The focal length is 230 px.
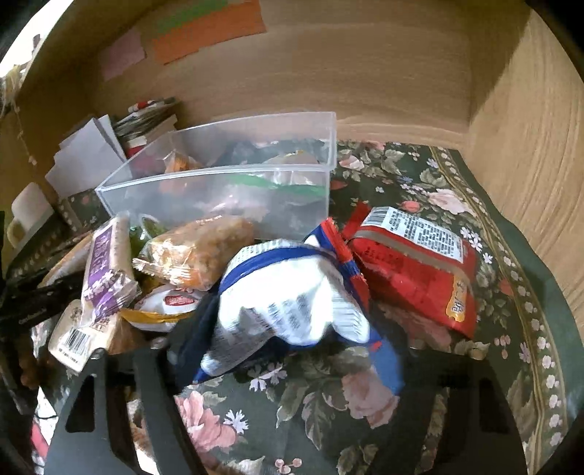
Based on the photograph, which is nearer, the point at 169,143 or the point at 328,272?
the point at 328,272

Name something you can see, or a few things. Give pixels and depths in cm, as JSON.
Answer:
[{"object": "bin", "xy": [226, 175], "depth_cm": 15.1}, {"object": "orange snack bag", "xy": [201, 252], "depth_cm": 12.1}, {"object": "purple-labelled cracker pack", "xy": [106, 263], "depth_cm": 11.5}, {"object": "red bag", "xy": [412, 267], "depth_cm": 12.6}, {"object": "white-and-blue snack bag", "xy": [285, 296], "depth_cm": 7.9}]

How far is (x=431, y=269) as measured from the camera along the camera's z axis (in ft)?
0.41

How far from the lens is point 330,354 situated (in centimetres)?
11.4

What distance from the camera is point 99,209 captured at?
0.28 m

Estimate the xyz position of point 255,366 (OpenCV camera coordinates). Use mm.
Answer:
(-17, 71, 115)

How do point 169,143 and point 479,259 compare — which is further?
point 169,143

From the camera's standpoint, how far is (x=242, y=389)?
0.10 meters

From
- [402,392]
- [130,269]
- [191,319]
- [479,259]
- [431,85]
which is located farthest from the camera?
[431,85]

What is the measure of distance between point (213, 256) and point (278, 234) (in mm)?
72

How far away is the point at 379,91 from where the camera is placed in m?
0.26

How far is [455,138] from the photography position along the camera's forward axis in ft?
0.85

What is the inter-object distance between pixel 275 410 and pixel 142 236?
0.507 feet

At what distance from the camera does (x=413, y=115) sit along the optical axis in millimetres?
265

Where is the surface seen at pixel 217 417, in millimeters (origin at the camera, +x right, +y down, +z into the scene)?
(-38, 97, 93)

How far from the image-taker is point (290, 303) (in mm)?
79

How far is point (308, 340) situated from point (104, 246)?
6.30 inches

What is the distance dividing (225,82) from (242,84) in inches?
1.25
